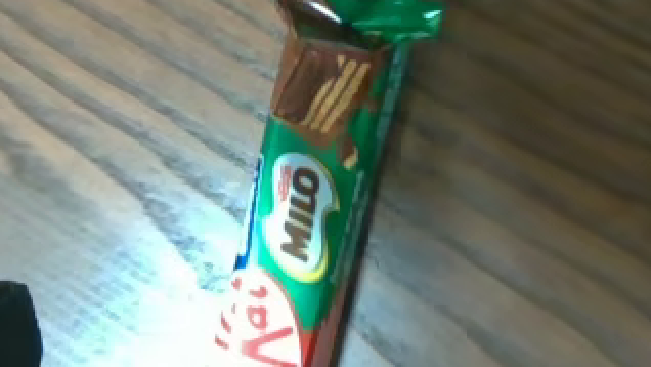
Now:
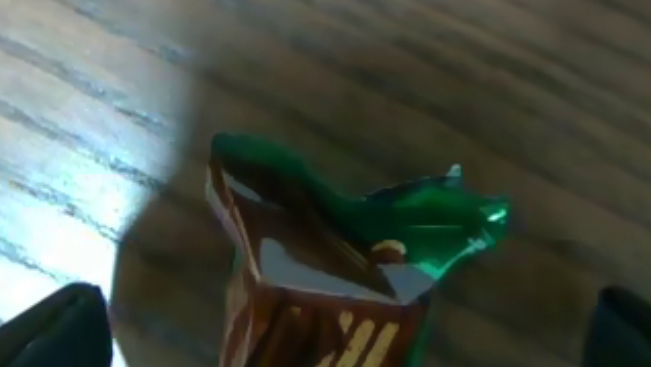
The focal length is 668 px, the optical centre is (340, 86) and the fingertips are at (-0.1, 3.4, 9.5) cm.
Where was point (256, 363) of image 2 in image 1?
[291, 83]
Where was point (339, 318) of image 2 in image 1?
[337, 58]
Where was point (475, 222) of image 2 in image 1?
[419, 16]
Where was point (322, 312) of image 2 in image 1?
[327, 54]
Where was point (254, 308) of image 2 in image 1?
[291, 50]
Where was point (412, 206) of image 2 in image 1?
[382, 6]
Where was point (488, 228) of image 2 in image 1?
[427, 25]
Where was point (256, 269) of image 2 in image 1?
[295, 33]
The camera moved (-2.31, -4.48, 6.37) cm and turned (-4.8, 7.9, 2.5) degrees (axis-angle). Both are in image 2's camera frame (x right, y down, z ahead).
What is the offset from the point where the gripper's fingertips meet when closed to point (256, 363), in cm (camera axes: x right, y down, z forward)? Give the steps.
Match in image 1: (291, 83)
Lens distortion: small
With the camera's turn undone = (291, 83) rotated by (4.8, -7.9, -2.5) degrees = (195, 30)
Disparity in y = 30 − 363 = -333 px
Pixels from centre = 30 − 86 = -56 px
Depth = (focal length × move down − pixels from centre × move ahead) ÷ disparity = (668 × (-4.48) − (-56) × 6.37) ÷ (-333) = (-2992.64 − (-356.72)) ÷ (-333) = -2635.92 ÷ (-333) = 7.9 cm
Right of the camera = (x − centre x) × depth ÷ focal length = (256 − 340) × 7.9 ÷ 668 = -1.0 cm
Down from the camera = (y − centre y) × depth ÷ focal length = (363 − 86) × 7.9 ÷ 668 = 3.3 cm
Offset = (right, down, depth) − fingertips = (-1.0, 3.3, 7.9) − (-0.1, 3.4, 9.5) = (-0.9, -0.1, -1.6) cm
Between the fingers? yes
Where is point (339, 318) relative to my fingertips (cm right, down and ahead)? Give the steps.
Match in image 1: (337, 58)
Lens distortion: small
With the camera's turn undone = (337, 58) rotated by (4.8, -7.9, -2.5) degrees = (241, 3)
Disparity in y = 3 − 318 = -315 px
Pixels from centre = 3 − 86 = -83 px
Depth = (focal length × move down − pixels from centre × move ahead) ÷ disparity = (668 × (-4.48) − (-83) × 6.37) ÷ (-315) = (-2992.64 − (-528.71)) ÷ (-315) = -2463.93 ÷ (-315) = 7.8 cm
Right of the camera = (x − centre x) × depth ÷ focal length = (339 − 340) × 7.8 ÷ 668 = 0.0 cm
Down from the camera = (y − centre y) × depth ÷ focal length = (318 − 86) × 7.8 ÷ 668 = 2.7 cm
Offset = (right, down, depth) − fingertips = (0.0, 2.7, 7.8) − (-0.1, 3.4, 9.5) = (0.1, -0.7, -1.7) cm
Between the fingers? maybe
